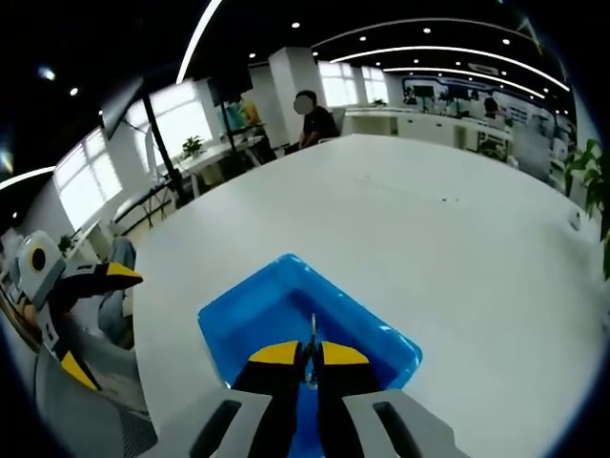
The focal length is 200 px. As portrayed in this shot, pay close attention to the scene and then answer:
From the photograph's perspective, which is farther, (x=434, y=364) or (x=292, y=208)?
(x=292, y=208)

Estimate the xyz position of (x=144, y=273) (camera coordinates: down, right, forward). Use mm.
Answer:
(66, -371, 345)

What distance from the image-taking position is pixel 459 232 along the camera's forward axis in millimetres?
261

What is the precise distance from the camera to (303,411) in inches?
5.04

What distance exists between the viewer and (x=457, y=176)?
0.414 meters

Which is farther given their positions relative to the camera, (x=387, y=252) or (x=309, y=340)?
(x=387, y=252)

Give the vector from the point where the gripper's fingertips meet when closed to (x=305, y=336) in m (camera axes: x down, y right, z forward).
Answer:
(0.032, -0.006, 0.065)

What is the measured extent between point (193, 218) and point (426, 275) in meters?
0.558

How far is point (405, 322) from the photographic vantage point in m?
0.180

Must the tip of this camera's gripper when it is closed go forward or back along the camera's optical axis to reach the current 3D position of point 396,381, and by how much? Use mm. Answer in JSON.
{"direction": "back", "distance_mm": 25}

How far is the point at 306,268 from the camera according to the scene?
0.631 ft

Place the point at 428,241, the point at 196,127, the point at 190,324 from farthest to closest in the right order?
the point at 196,127 → the point at 428,241 → the point at 190,324

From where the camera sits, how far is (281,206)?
0.432 m

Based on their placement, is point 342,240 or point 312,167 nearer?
point 342,240

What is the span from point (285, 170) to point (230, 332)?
56.9 cm

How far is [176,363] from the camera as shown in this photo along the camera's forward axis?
0.586ft

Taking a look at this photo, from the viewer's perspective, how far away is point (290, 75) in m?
2.684

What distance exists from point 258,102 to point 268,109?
10.64 inches

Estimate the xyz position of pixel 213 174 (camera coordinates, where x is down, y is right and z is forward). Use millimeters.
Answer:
(-994, -1331, 2525)

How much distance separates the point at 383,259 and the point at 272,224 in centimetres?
21.6

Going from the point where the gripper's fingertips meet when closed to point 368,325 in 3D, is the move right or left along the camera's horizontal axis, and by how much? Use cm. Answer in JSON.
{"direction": "right", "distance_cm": 4.3}

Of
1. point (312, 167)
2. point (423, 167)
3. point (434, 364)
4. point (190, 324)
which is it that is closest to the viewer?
point (434, 364)

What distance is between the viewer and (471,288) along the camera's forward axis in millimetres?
183

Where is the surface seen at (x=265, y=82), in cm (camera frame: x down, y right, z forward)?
(-350.8, -91.7, 327.3)

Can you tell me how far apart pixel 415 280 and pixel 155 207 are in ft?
14.247

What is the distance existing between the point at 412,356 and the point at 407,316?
8.3 centimetres

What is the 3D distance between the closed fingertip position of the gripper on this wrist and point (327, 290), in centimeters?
5.4
